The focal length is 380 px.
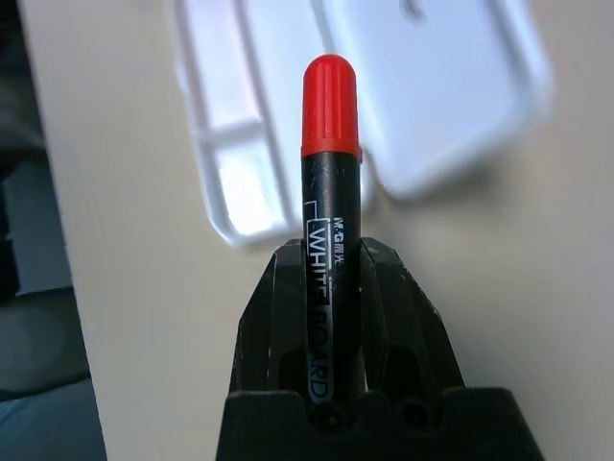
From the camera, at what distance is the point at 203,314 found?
0.654 feet

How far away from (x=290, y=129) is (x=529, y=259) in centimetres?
14.2

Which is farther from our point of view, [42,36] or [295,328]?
[42,36]

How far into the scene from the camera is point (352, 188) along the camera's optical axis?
0.386ft

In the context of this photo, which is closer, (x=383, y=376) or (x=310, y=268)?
(x=383, y=376)

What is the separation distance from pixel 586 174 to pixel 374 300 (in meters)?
0.168

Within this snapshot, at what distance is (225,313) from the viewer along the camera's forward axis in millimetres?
198

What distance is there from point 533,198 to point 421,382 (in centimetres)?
16.0

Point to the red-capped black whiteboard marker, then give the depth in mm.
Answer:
(329,182), 115 mm

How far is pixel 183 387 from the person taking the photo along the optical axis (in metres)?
0.193

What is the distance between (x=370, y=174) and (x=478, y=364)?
109 millimetres

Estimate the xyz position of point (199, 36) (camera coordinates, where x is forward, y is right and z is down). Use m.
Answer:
(0.229, -0.063, -0.118)

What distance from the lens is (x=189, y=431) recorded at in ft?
0.620

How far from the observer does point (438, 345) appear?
8.0cm

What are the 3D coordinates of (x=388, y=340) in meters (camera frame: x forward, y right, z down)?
(0.081, 0.018, 0.024)

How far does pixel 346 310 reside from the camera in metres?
0.113

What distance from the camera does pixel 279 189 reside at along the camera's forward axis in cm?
20.6
